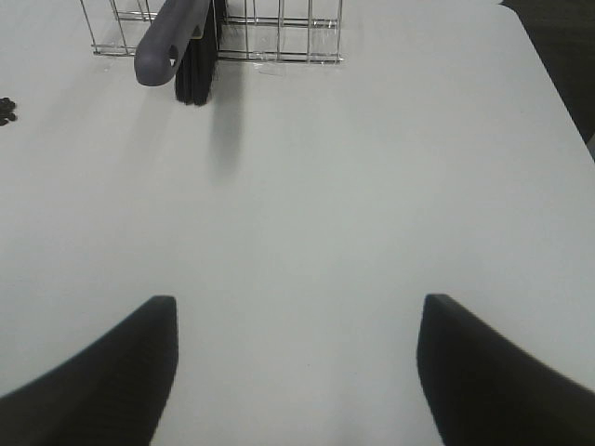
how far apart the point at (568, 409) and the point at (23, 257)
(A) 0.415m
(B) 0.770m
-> A
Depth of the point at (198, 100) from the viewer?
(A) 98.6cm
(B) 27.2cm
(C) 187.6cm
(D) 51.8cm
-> D
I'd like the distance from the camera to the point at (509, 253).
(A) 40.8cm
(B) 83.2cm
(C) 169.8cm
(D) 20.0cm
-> A
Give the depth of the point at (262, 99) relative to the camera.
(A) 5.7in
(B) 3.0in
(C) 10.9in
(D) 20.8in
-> D
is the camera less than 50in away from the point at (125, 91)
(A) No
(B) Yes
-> B
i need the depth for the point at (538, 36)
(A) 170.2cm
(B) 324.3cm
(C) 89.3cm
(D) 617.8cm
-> A
